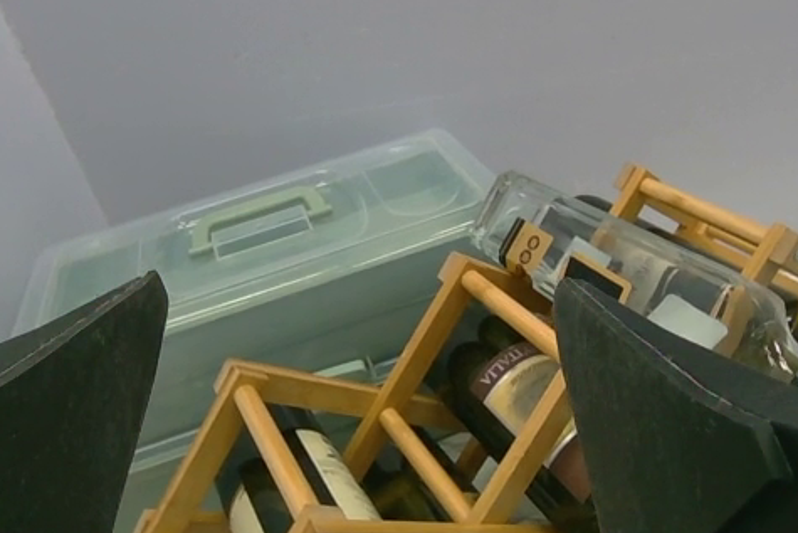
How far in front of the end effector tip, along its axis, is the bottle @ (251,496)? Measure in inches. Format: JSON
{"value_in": 1.1}
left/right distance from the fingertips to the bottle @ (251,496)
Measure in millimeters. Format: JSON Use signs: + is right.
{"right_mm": -68}
